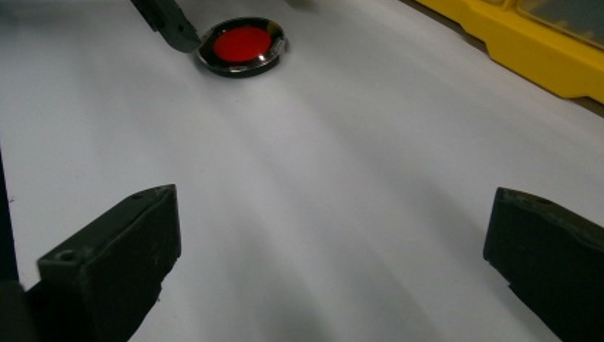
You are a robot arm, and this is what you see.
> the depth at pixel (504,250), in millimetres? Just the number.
83
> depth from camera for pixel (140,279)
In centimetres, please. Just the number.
6.7
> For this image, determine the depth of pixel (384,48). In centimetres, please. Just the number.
21.7
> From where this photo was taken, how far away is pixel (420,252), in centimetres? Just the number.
13.6
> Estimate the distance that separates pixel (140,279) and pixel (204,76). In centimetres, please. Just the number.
17.1
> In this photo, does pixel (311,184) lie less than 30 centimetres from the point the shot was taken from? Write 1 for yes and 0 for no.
1
